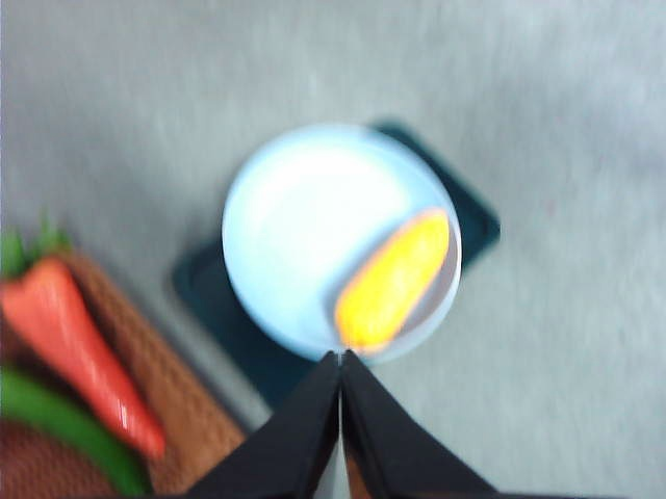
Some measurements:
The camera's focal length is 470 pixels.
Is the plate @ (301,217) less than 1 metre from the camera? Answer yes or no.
Yes

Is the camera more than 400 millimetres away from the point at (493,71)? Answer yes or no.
Yes

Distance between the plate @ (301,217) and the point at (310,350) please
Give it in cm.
approx 12.4 centimetres

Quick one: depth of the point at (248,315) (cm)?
38.8 centimetres from the camera.

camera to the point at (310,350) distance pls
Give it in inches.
14.7 inches.

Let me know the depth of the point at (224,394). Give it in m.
About 0.362 metres from the camera.

